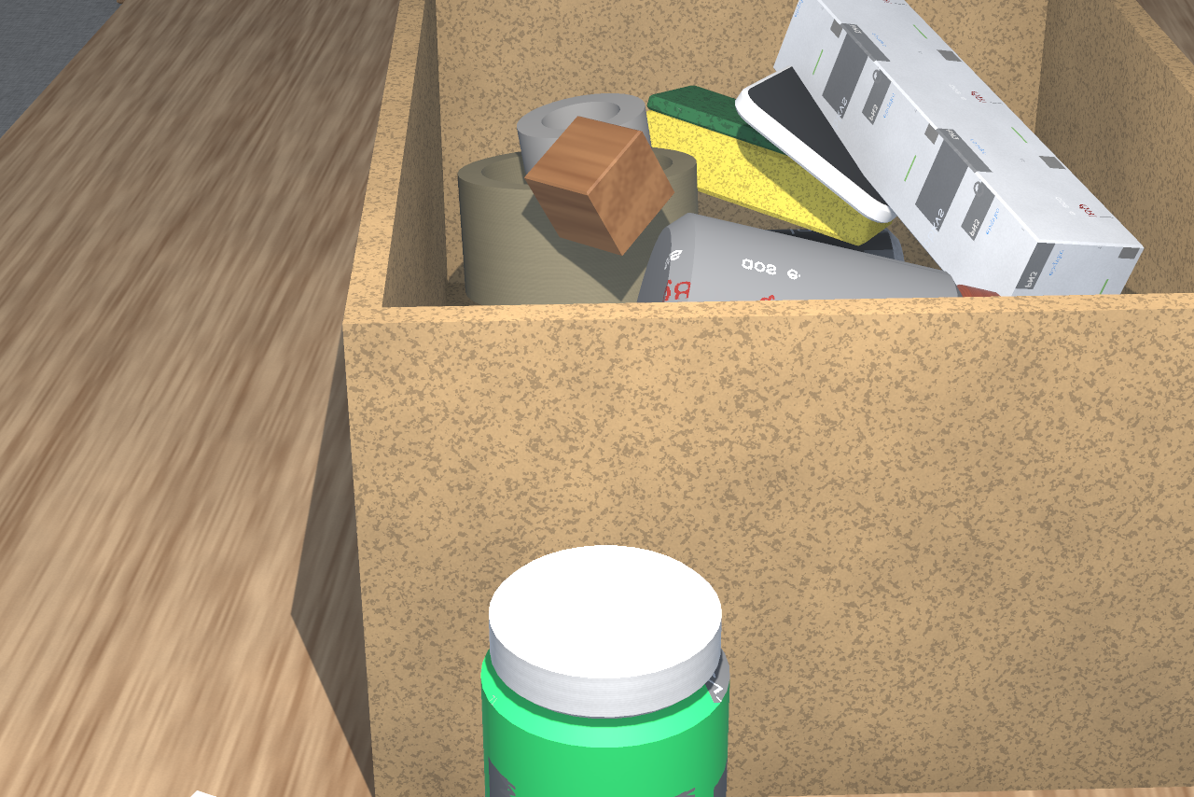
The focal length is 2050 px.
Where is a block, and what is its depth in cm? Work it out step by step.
Position in the image: (600, 185)
Edge pixels: (554, 144), (647, 224)
Size in pixels = √((647 − 554)² + (224 − 144)²) = 123 px
Real size ≈ 4.4 cm
Distance from the camera = focal length × real size ÷ size in pixels = 2050 × 4.4 ÷ 123 = 73.3 cm
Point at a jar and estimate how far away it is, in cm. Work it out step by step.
Position in the image: (605, 679)
Edge pixels: (481, 671), (728, 671)
Size in pixels = 728 − 481 = 247 px
Real size ≈ 6.1 cm
Distance from the camera = focal length × real size ÷ size in pixels = 2050 × 6.1 ÷ 247 = 50.6 cm
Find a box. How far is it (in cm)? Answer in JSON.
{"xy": [953, 155], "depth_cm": 74.0}
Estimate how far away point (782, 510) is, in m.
0.604
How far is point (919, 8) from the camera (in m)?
0.937
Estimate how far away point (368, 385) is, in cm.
58.0
